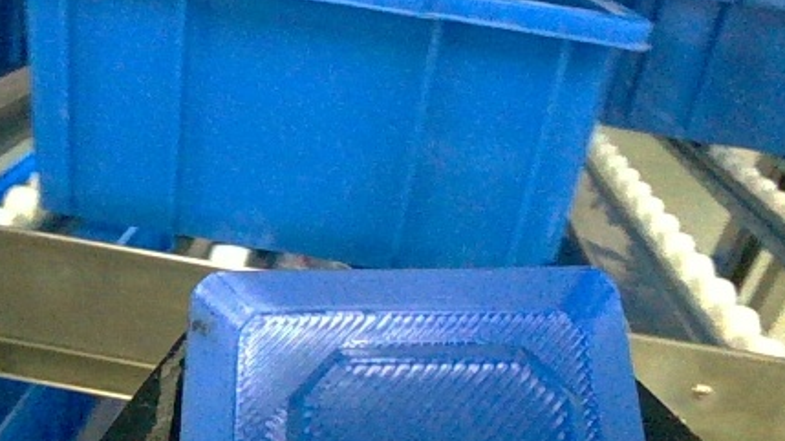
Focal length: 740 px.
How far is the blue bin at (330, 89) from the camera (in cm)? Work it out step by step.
Actual span ≈ 30.7 cm
Endpoints: (32, 55), (594, 120)
Span in pixels = √((594 - 32)² + (120 - 55)²) = 566 px
Distance from the camera = focal length · actual span / span in pixels = 740 · 30.7 / 566 = 40.1 cm
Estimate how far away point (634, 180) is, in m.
0.665
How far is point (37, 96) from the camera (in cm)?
41.8
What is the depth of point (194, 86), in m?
0.406
